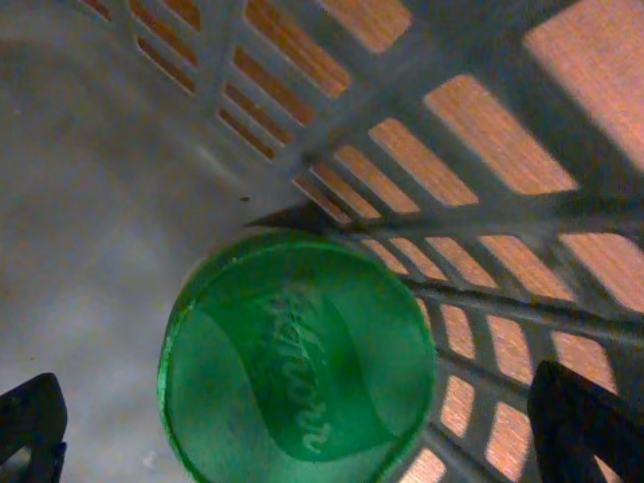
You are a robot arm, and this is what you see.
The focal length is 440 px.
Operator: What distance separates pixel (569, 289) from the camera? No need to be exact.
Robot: I'd say 4 in.
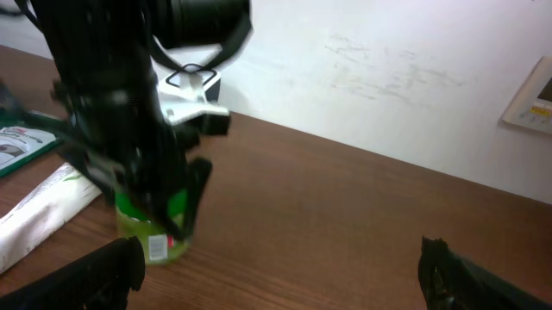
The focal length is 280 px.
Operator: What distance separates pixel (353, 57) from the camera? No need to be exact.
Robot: I'd say 21 in.
